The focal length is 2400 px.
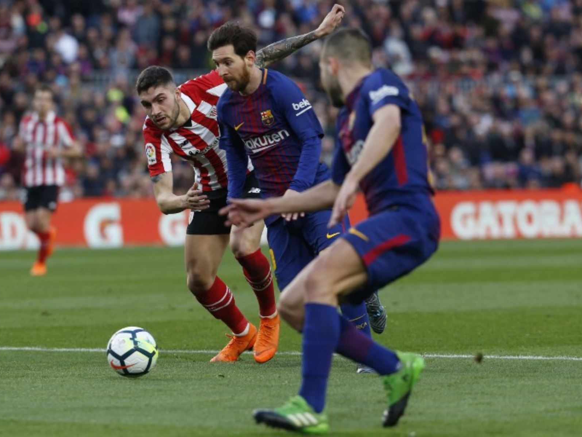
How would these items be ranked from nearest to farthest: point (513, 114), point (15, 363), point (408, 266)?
point (408, 266) → point (15, 363) → point (513, 114)

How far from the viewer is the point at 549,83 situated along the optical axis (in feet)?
201

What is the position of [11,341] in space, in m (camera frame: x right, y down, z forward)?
(-2.42, 1.06, 20.76)

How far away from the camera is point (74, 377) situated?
1586 centimetres

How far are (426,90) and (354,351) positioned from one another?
4697 cm

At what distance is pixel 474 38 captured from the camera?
63047 mm

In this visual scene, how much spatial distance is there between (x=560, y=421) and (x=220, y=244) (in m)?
7.00

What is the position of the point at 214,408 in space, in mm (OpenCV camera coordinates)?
(-412, 1017, 12837)

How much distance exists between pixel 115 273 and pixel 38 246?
13.0 m

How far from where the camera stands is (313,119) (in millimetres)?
16531

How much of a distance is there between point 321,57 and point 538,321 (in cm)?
1093

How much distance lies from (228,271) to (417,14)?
25649 mm

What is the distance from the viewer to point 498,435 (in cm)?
1102

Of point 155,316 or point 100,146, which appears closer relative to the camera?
point 155,316

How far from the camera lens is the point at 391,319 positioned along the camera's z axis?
934 inches

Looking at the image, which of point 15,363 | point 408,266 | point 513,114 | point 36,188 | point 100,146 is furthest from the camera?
point 513,114

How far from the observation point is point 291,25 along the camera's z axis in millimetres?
57407

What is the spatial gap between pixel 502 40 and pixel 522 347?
44.9 meters

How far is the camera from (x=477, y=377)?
598 inches

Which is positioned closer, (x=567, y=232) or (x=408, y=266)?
(x=408, y=266)

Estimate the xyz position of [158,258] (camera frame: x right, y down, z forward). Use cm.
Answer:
(-241, 73, 4341)

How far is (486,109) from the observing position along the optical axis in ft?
193

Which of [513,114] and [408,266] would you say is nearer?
[408,266]
